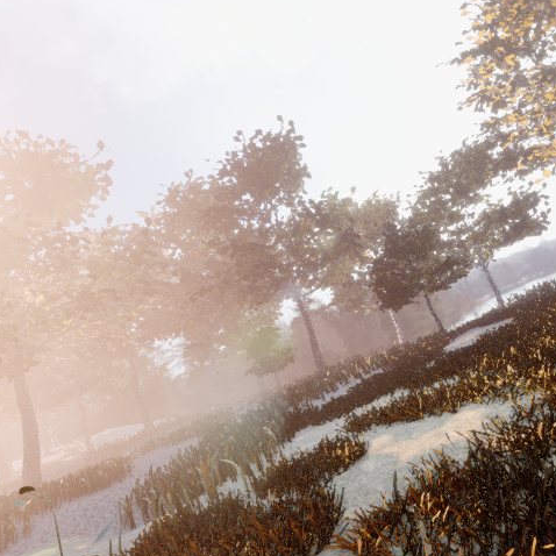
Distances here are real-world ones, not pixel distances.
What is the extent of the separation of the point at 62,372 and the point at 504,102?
239 feet

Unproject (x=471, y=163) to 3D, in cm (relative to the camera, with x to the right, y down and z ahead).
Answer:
(2174, -1283, 3922)

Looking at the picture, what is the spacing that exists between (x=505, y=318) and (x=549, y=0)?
114 ft

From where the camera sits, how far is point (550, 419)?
5524mm

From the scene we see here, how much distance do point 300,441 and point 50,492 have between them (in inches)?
768

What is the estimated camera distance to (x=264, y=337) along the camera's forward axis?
1720 inches

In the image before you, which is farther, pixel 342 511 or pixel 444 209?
pixel 444 209

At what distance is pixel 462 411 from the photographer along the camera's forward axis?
8.43 metres

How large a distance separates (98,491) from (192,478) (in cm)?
1262

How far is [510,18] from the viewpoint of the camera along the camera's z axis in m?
35.3

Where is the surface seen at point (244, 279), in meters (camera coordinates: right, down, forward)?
(-2.77, 0.09, 33.67)

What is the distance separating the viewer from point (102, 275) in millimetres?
39975

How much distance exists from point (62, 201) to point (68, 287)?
1414 cm

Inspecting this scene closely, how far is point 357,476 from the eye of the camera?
7.32 meters

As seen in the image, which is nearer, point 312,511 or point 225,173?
point 312,511

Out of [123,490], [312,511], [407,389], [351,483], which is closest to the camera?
[312,511]

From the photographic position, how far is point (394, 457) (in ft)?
24.3

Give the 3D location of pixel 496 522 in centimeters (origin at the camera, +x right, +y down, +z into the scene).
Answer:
(236, 262, 389)

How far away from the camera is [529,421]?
6.19 m

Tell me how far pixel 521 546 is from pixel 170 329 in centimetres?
5770

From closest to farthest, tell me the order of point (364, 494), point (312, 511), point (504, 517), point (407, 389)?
point (504, 517) → point (312, 511) → point (364, 494) → point (407, 389)

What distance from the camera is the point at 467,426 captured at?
735 cm

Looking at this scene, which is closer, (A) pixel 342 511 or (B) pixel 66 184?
(A) pixel 342 511
